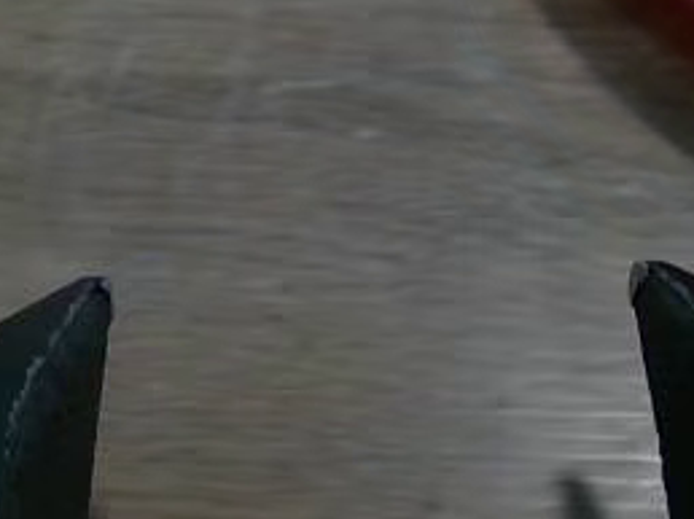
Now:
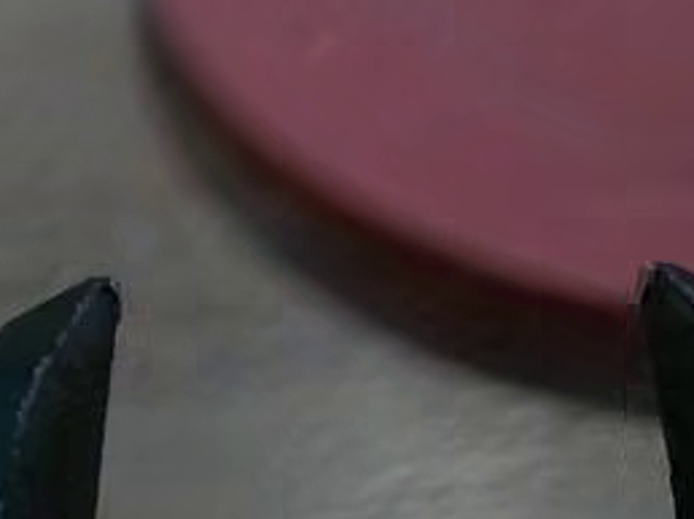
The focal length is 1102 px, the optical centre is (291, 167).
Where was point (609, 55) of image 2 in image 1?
out of view
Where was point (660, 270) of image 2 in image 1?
on the gripper
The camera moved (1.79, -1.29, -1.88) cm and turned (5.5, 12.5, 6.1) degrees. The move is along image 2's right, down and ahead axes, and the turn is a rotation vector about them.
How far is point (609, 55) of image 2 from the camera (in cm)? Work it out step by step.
In image 1: out of view, so can't triangulate
Estimated depth ≈ 22.0 cm
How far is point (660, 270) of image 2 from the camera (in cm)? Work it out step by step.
In image 1: it moves with the camera, so can't triangulate
Estimated depth ≈ 10.6 cm
